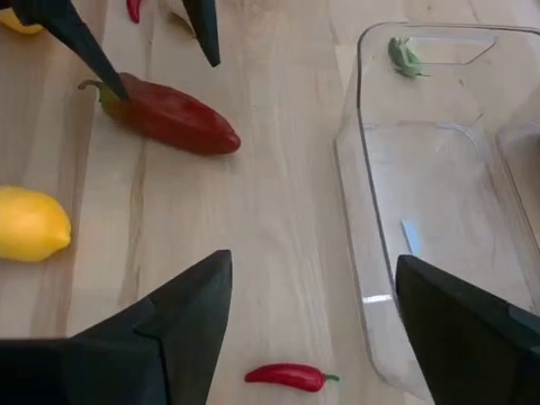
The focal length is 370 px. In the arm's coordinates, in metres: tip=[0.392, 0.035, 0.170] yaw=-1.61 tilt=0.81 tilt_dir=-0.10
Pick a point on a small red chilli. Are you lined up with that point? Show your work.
Small red chilli: at (291, 377)
Where the gripper would land if lowered vertically: (283, 334)
Error right in the image: about 0.005 m
Error up in the image: about -0.030 m
Image right, in the arm's axes = (cos(yaw), sin(yaw)) = (cos(-1.61), sin(-1.61)) = (-0.039, -0.999)
Image up, in the arm's axes = (-sin(yaw), cos(yaw)) = (0.999, -0.039)
Move = error right * image right + error up * image up = 0.005 * (-0.039, -0.999) + (-0.030) * (0.999, -0.039) = (-0.030, -0.004) m
New position = tip + move = (0.392, 0.035) + (-0.030, -0.004) = (0.362, 0.031) m
Length of the move = sqrt((-0.030)^2 + (-0.004)^2) = 0.030 m
Lined up (within 0.02 m)? 0.030 >= 0.02, so no
